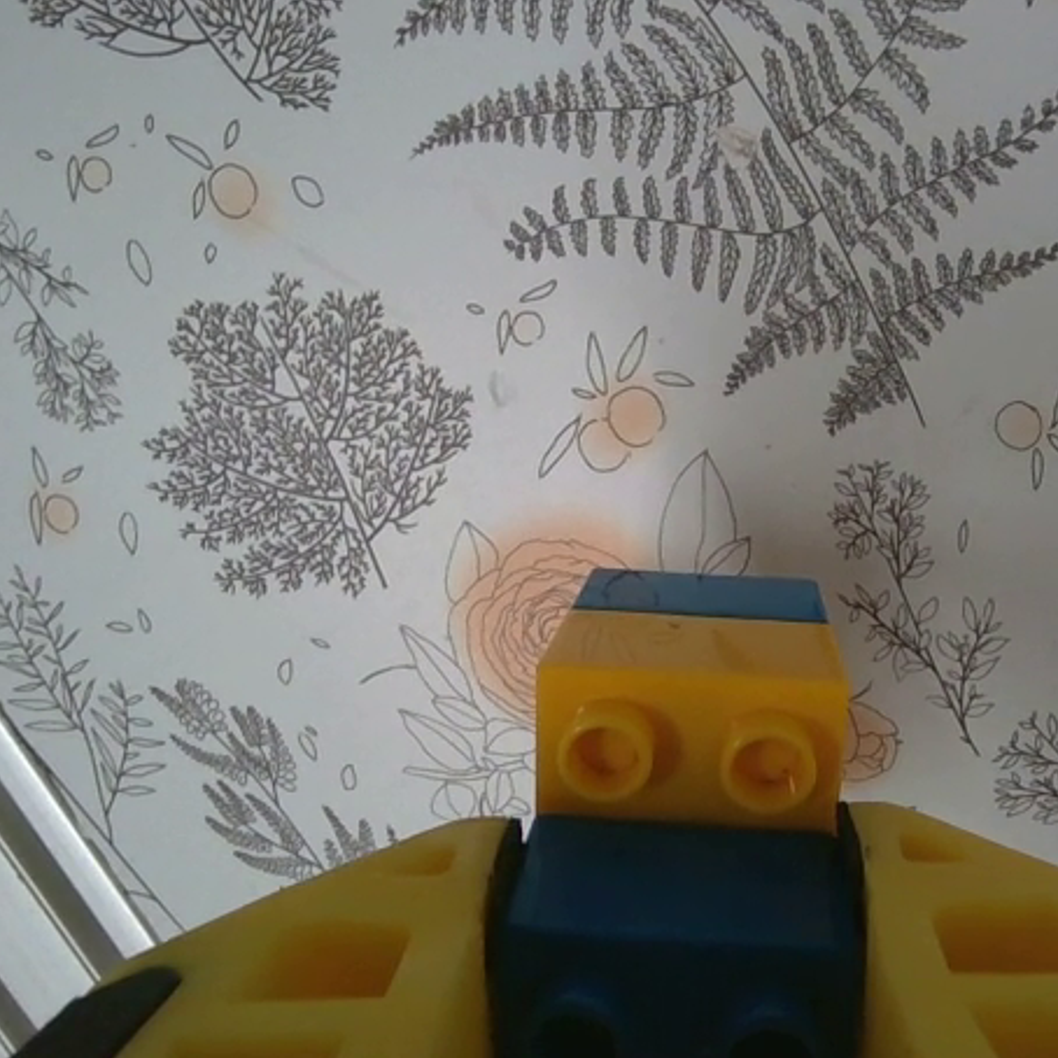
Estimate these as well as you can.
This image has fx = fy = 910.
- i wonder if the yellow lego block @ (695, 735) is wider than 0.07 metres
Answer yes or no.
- No.
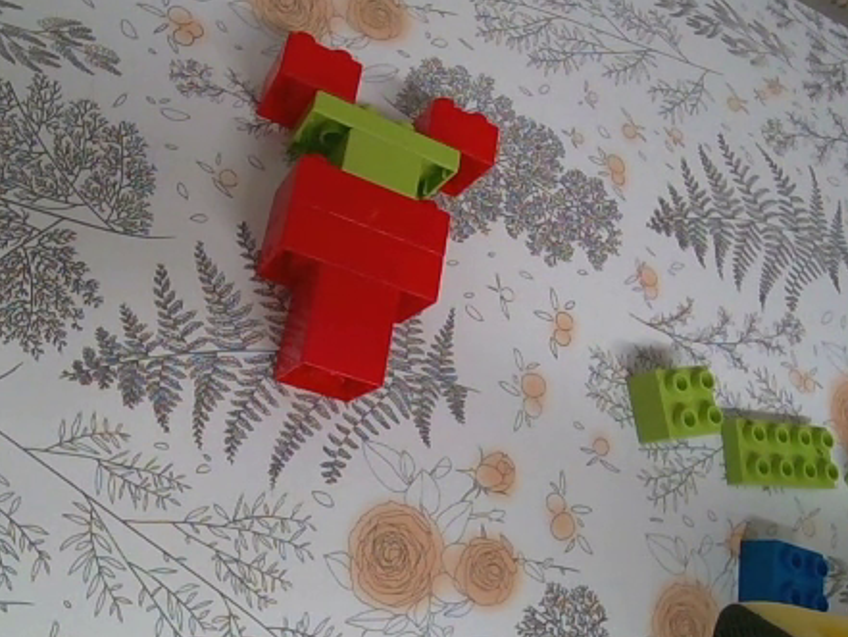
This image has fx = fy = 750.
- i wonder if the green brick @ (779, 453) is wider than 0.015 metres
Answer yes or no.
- Yes.
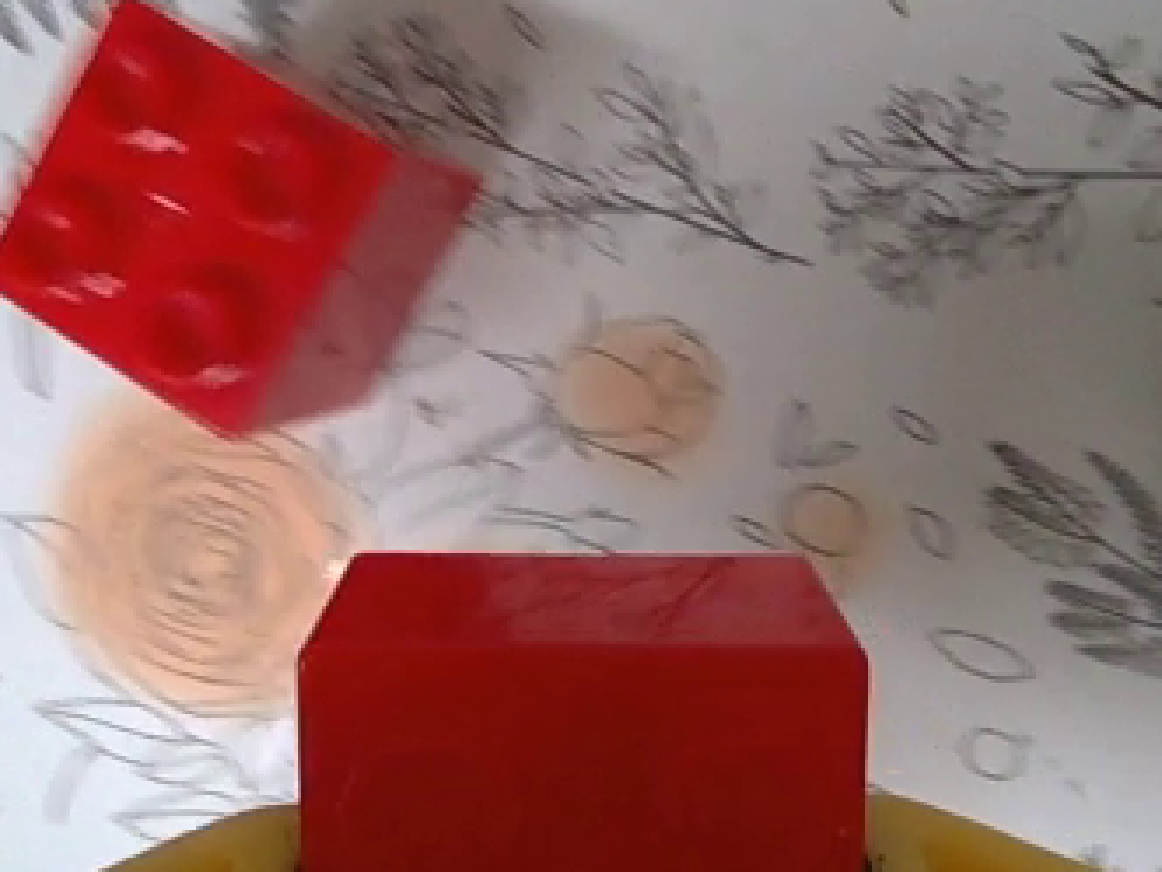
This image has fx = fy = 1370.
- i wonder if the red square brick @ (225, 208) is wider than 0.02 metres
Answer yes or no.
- Yes.
